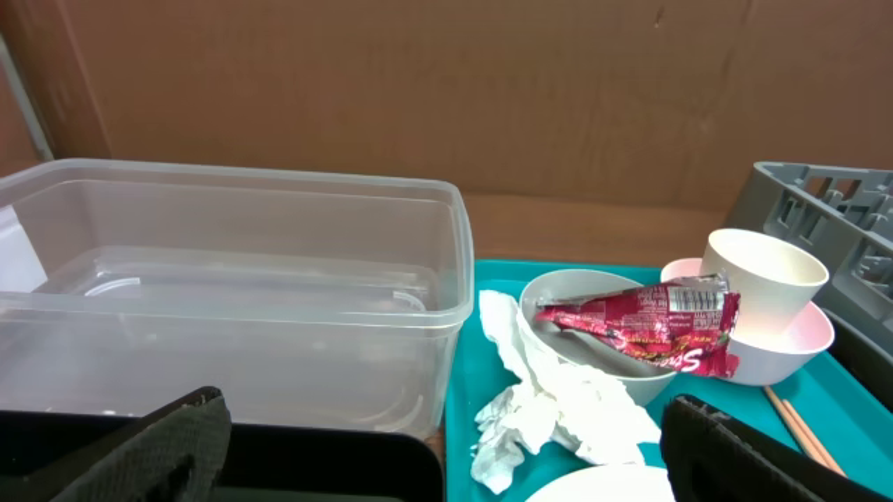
[request] To push the teal tray located at (847, 419) off the nearer of the photo's left and right edges, which side of it do I poke, right or left?
[reply] Left.
[request] Would the part of the teal tray located at (847, 419) survive a crop that discards the right half of the image?
[reply] No.
